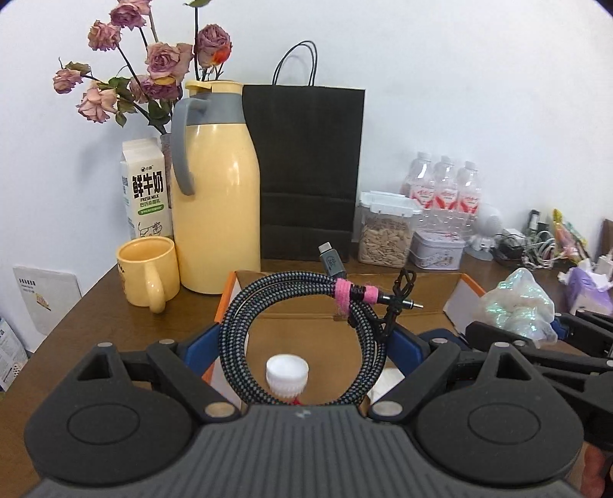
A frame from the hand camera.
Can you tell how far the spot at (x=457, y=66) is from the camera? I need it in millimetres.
Approximately 488 millimetres.
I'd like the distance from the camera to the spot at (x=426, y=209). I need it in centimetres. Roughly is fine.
58 centimetres from the camera.
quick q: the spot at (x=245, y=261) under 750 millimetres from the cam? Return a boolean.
True
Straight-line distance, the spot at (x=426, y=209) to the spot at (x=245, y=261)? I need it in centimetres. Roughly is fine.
Roughly 40 centimetres in a straight line.
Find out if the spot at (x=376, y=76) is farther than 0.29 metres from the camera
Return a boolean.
True
